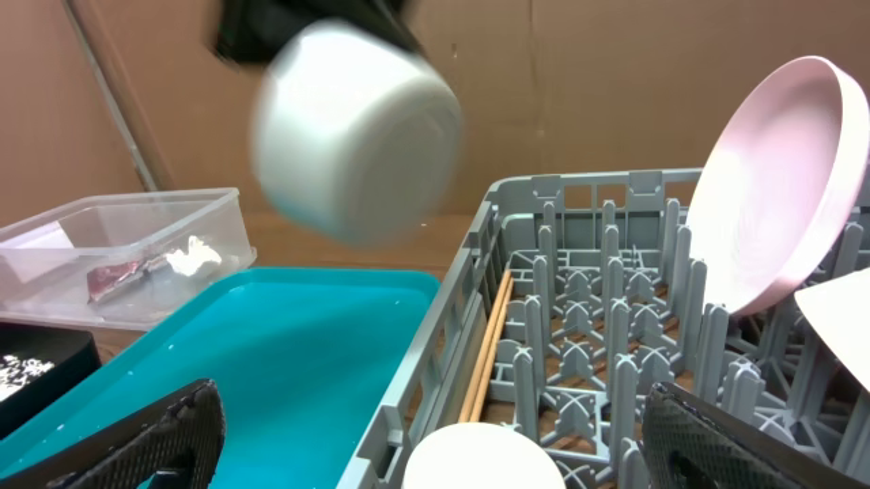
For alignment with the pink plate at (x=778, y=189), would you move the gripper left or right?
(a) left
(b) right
b
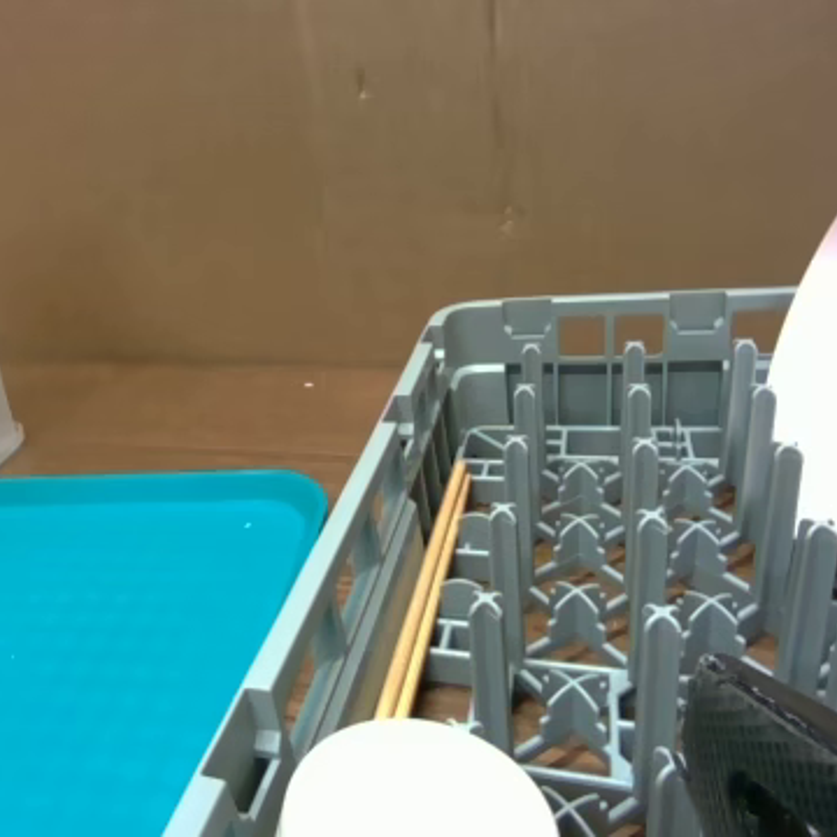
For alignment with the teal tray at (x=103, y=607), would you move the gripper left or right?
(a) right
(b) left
b
